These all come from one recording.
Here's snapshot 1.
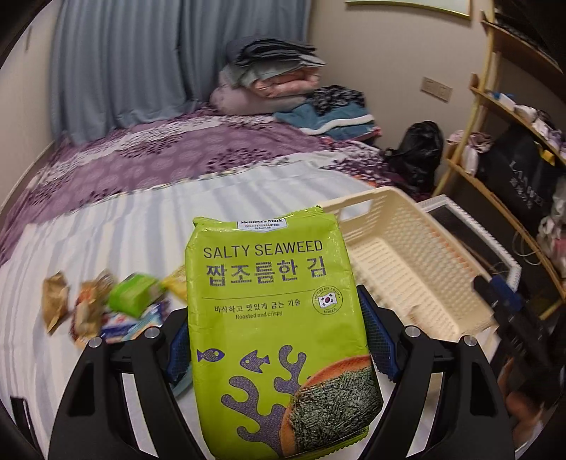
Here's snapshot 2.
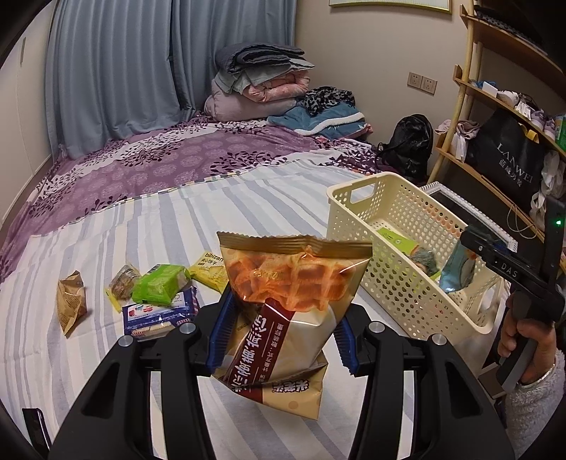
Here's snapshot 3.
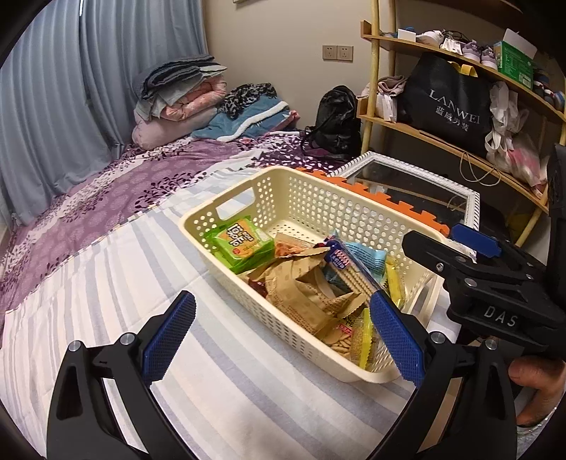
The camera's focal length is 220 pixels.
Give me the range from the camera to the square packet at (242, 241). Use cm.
27.9 centimeters

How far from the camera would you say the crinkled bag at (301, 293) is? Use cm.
17.4 centimeters

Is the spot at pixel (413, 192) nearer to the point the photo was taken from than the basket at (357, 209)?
No

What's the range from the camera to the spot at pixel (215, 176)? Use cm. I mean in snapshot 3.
75.9 centimeters

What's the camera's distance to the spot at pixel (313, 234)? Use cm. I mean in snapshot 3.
36.8 centimeters

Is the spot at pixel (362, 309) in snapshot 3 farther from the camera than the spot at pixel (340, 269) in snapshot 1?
Yes

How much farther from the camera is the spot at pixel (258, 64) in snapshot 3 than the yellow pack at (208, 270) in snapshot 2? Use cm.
80.8 centimeters

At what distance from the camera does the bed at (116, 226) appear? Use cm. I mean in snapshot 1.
37.3 centimeters

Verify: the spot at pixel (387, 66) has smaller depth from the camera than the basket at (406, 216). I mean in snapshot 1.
No

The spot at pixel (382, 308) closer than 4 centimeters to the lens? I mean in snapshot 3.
No

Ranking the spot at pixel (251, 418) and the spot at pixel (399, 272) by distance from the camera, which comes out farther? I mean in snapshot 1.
The spot at pixel (399, 272)

